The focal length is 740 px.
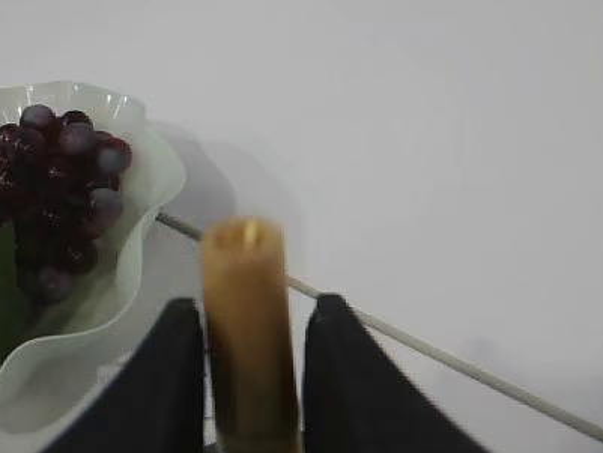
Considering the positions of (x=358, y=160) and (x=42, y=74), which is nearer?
(x=358, y=160)

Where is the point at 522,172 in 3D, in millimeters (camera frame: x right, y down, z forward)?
(110, -27, 375)

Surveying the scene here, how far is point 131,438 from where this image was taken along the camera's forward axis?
80mm

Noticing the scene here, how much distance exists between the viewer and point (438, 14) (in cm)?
48.9

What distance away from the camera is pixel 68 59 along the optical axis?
1.769 feet

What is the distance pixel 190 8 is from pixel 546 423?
0.41 m

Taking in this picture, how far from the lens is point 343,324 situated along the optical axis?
10.8cm

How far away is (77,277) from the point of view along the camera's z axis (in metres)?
0.36

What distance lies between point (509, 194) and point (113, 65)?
0.981 feet

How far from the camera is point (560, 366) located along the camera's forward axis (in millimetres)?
301

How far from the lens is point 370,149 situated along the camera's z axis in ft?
1.34

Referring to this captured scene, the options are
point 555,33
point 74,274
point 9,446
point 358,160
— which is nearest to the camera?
point 9,446

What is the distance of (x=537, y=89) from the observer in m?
0.42

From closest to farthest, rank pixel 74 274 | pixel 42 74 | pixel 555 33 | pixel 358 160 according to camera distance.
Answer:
pixel 74 274 < pixel 358 160 < pixel 555 33 < pixel 42 74

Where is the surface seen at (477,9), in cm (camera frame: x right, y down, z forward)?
(11.5, -14.2, 48.4)

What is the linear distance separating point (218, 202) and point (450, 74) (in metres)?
0.16

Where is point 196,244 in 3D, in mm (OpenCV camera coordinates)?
(-54, 9, 380)

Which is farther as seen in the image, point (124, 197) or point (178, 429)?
point (124, 197)

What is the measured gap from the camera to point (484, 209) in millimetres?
362

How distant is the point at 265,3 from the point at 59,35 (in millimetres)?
169

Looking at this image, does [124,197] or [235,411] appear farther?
[124,197]

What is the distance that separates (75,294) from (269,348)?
10.74 inches
